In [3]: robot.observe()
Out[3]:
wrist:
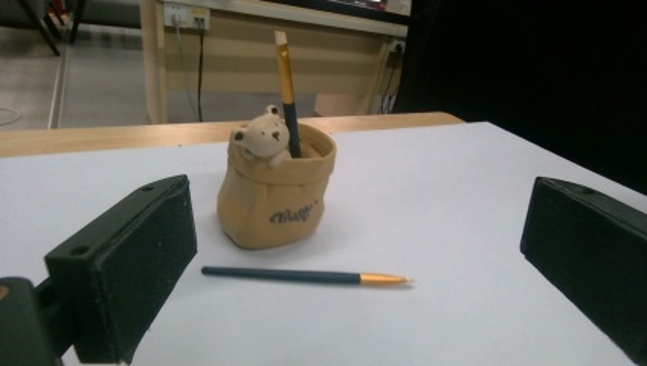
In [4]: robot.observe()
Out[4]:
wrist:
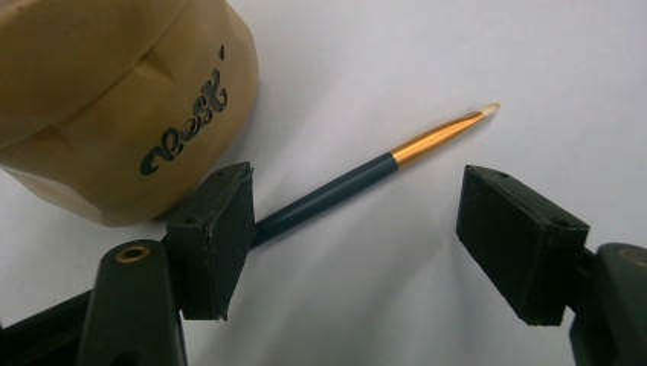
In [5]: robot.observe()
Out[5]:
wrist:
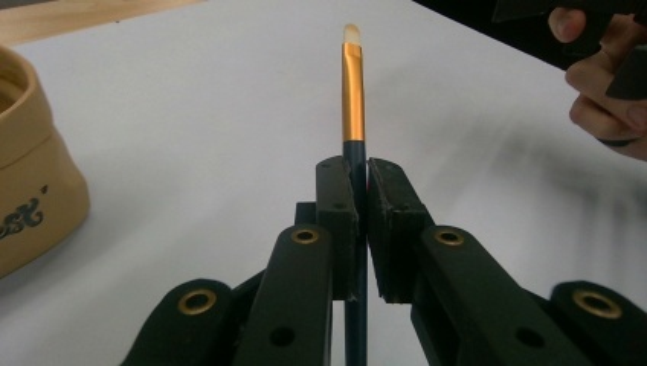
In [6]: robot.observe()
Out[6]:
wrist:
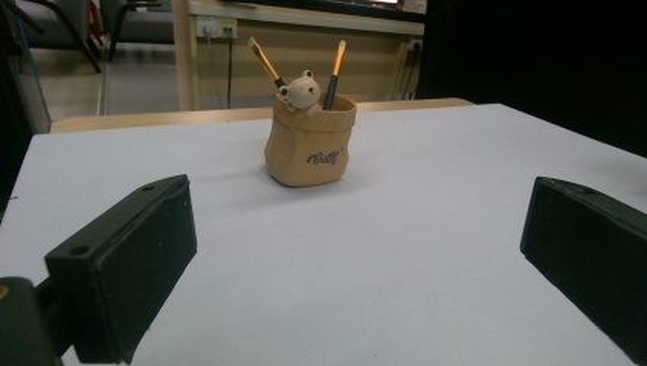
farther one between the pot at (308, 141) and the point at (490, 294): the pot at (308, 141)
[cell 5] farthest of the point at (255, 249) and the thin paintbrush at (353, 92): the point at (255, 249)
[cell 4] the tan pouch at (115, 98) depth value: 3 in
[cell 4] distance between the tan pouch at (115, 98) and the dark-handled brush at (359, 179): 3 in
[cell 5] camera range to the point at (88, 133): 8 in
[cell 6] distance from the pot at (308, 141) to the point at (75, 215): 8 in
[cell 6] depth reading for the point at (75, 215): 10 in
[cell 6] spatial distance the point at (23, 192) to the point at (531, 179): 21 in
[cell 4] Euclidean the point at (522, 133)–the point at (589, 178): 1 in
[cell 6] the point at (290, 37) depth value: 64 in
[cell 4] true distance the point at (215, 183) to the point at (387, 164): 2 in
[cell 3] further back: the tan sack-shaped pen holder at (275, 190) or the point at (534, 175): the point at (534, 175)
